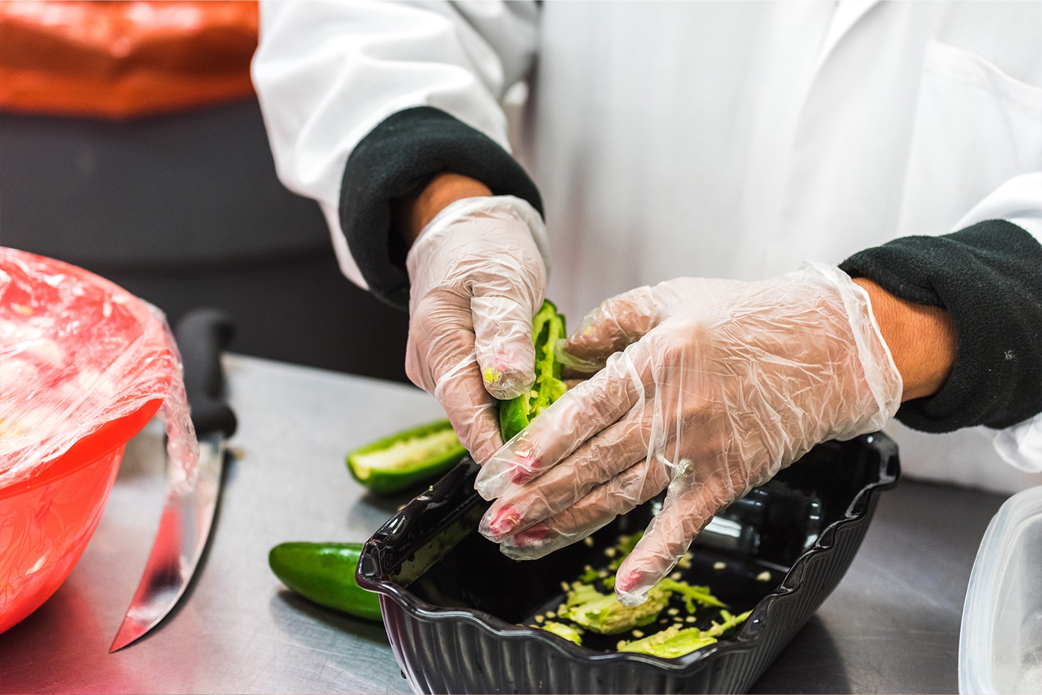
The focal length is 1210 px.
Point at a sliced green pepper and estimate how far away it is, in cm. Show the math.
Pixel: (543, 374)
Edge pixels: (508, 440), (556, 307)
Span in pixels = sqrt((556 - 508)**2 + (440 - 307)**2) = 141 px
Physical span ~ 6.5 cm
Depth = focal length * physical span / span in pixels = 1210 * 6.5 / 141 = 55.8 cm
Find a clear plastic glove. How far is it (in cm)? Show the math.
Pixel: (691, 412)
Edge pixels: (481, 528), (869, 308)
Span in pixels = sqrt((869 - 481)**2 + (528 - 308)**2) = 446 px
Physical span ~ 18.9 cm
Depth = focal length * physical span / span in pixels = 1210 * 18.9 / 446 = 51.3 cm
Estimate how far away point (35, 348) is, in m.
0.576
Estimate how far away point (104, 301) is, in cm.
59.0
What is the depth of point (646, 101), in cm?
71.7
